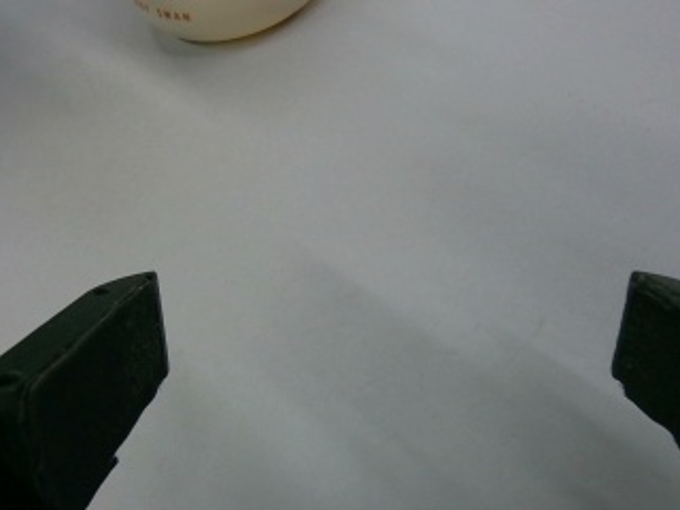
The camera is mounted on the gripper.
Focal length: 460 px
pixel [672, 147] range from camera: 0.147 metres
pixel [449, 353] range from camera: 0.128 metres
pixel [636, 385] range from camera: 0.082 metres
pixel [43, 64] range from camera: 0.240 metres
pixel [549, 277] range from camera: 0.133 metres
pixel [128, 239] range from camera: 0.170 metres
